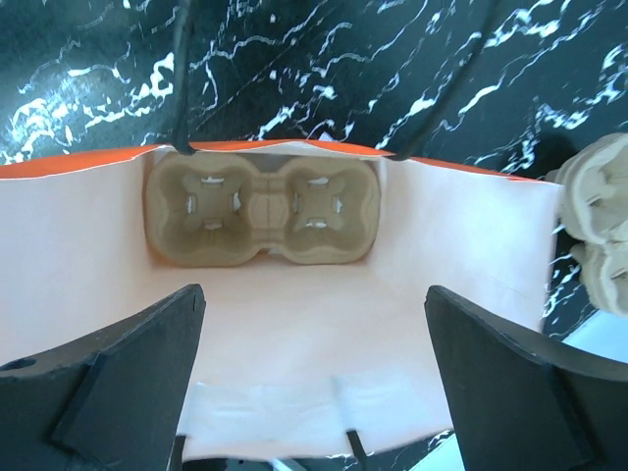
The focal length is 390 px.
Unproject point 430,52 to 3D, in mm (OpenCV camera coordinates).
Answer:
(115, -191, 390)

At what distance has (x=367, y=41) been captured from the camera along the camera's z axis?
1.233ft

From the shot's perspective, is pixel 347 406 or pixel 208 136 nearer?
pixel 347 406

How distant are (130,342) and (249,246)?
278 millimetres

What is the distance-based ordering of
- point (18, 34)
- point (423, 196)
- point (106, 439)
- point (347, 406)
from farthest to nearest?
1. point (18, 34)
2. point (423, 196)
3. point (347, 406)
4. point (106, 439)

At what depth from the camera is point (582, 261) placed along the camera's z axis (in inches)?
18.38

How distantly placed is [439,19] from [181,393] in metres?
0.411

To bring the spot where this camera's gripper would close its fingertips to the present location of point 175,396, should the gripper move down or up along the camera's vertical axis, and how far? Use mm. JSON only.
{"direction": "down", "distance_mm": 29}

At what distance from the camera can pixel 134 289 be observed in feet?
1.019

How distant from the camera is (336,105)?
0.386m

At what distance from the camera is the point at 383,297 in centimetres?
31.6

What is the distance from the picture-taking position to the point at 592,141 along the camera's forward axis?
0.453 m

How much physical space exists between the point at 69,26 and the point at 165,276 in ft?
0.754

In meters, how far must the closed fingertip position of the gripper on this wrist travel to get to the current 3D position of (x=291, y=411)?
0.077

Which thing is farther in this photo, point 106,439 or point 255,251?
point 255,251

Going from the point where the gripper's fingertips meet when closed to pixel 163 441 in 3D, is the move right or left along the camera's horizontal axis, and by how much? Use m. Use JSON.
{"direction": "left", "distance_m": 0.042}

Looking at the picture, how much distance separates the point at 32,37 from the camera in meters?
0.324

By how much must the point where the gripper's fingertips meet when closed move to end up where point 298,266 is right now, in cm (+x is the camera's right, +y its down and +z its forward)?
(-1.7, 0.7, 22.8)

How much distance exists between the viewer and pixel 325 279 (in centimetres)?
35.2

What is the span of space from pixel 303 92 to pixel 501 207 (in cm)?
26.1

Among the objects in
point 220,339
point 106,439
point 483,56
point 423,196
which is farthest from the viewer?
point 483,56

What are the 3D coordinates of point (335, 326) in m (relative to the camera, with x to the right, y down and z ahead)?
(0.012, 0.061, 0.272)

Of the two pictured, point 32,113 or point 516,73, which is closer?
point 32,113

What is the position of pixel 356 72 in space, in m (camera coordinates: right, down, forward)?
(0.039, -0.167, 0.382)

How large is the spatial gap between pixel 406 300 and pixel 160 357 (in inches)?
8.93

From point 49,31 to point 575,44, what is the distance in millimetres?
522

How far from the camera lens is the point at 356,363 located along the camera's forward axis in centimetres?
22.5
